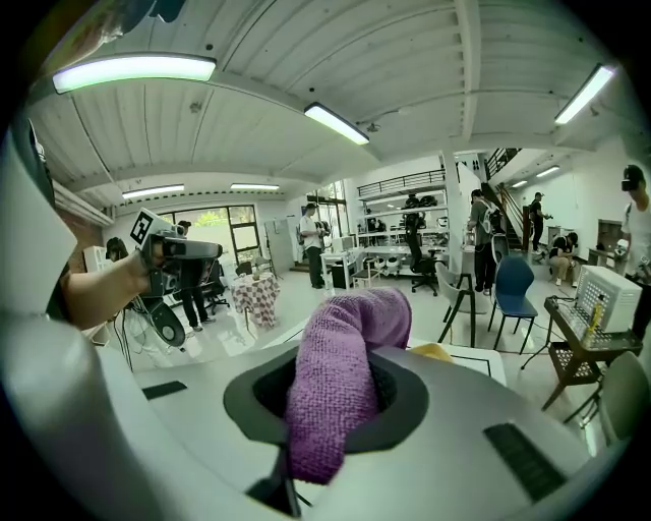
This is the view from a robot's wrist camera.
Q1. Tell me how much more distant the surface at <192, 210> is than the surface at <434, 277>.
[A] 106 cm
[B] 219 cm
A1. [A]

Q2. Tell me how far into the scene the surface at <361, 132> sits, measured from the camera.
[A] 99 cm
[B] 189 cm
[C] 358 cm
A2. [B]

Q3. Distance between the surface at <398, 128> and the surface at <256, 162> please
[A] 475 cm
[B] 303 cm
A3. [B]

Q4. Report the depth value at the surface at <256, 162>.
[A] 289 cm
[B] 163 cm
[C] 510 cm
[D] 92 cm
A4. [A]

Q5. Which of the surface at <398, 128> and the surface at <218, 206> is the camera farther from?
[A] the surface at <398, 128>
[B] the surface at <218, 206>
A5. [B]

